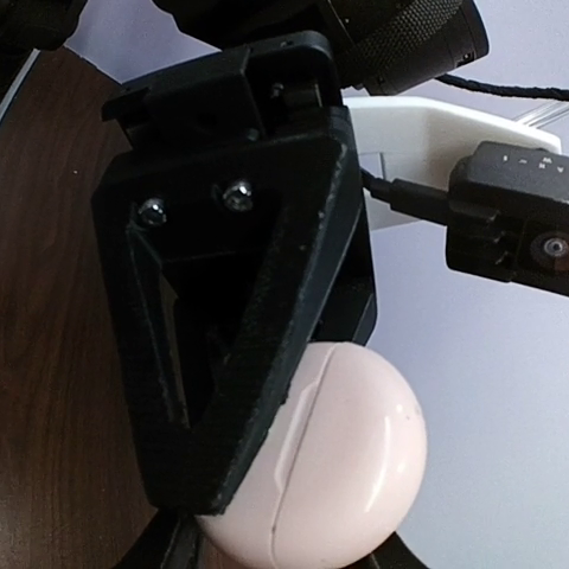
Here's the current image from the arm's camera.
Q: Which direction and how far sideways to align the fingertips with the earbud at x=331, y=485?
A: 0.4 in to the right.
